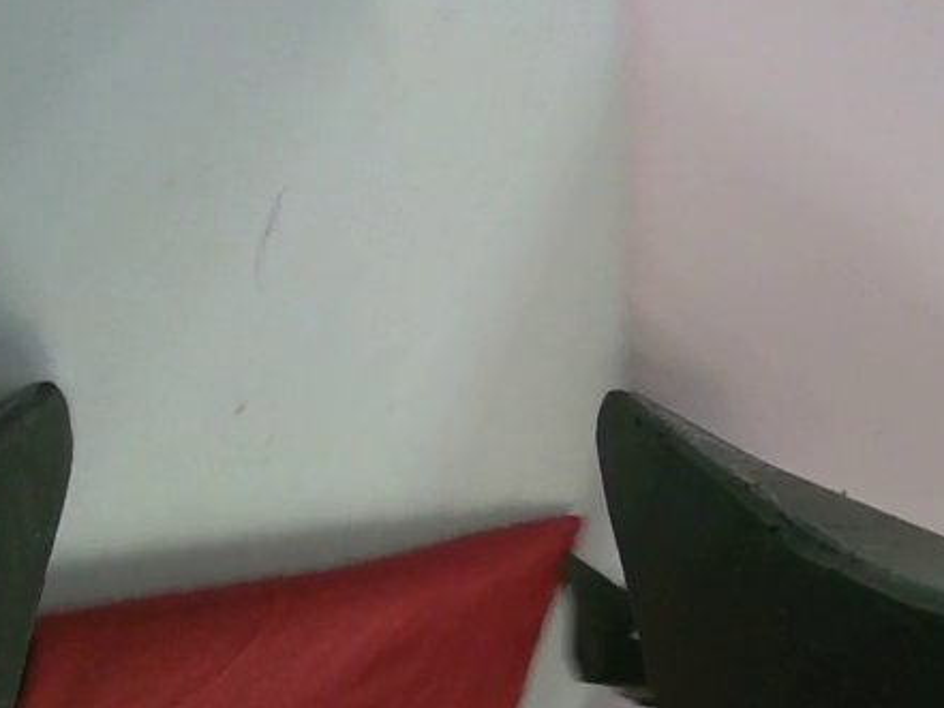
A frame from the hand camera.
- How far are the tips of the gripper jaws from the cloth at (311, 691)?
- 16 cm.
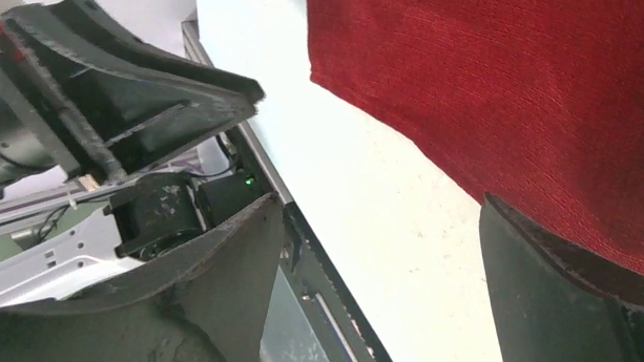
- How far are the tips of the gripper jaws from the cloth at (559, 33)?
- 9 cm.
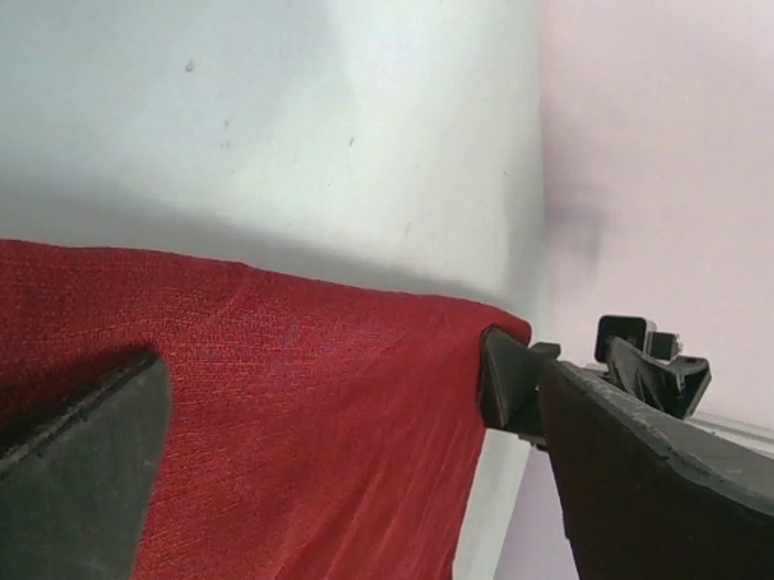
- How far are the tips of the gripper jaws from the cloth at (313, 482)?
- 11 cm.
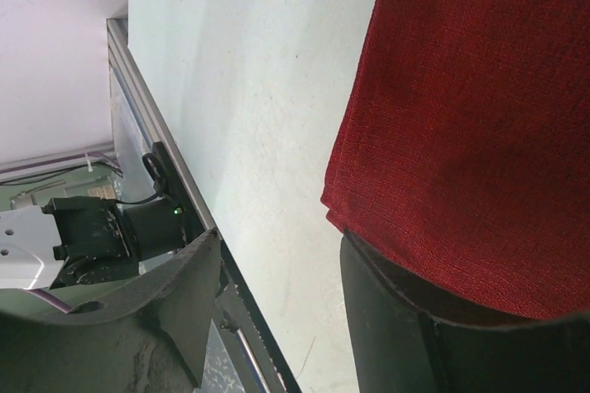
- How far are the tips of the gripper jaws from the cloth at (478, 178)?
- 8 cm.
